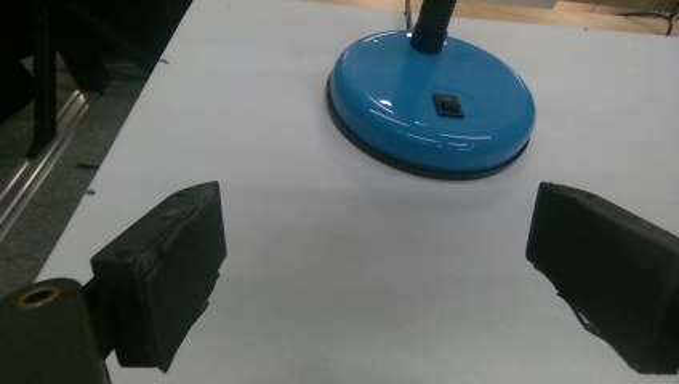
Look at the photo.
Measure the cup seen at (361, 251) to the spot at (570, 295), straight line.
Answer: I'd need a view that shows the cup, and this one doesn't.
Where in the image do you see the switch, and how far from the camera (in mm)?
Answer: (447, 104), 209 mm
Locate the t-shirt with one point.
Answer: The camera can't see the t-shirt from here.
